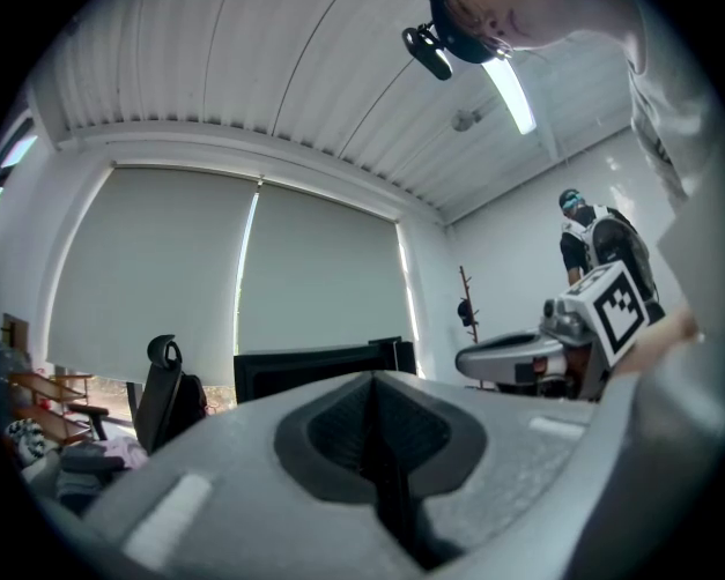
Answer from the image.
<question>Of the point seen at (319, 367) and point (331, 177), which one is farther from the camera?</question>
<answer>It would be point (331, 177).</answer>
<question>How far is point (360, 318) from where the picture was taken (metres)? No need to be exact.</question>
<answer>About 1.9 m.</answer>
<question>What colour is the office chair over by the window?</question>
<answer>The office chair is black.</answer>
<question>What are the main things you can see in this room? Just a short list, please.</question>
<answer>Two people, window shades, office chair, monitor, coat rack, ceiling light, wooden shelves, gripper with patterned cube</answer>
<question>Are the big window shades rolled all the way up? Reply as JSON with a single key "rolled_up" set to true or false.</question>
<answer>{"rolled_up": false}</answer>
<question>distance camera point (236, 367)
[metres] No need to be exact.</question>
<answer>The depth is 0.3 m.</answer>
